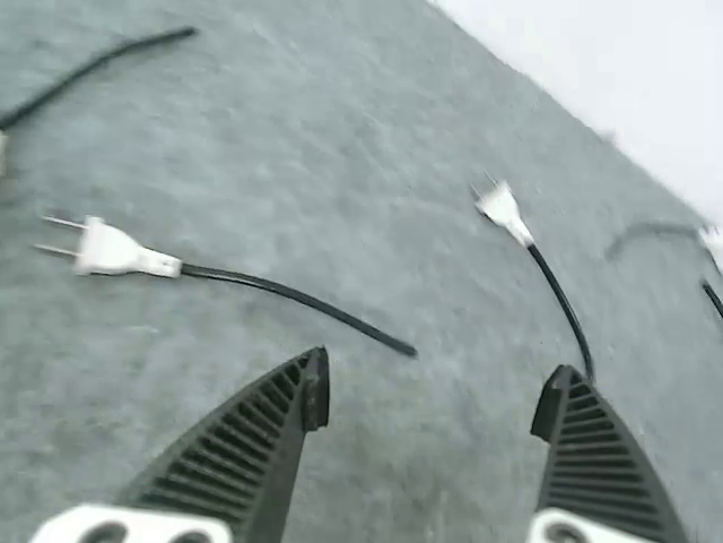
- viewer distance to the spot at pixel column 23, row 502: 17.2 cm
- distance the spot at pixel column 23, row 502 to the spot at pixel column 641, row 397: 32.5 cm
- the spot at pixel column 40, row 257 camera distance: 20.5 cm
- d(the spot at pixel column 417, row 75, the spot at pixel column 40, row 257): 25.8 cm
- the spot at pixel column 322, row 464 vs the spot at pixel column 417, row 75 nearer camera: The spot at pixel column 322, row 464
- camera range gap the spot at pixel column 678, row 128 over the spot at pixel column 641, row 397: 11.4 cm
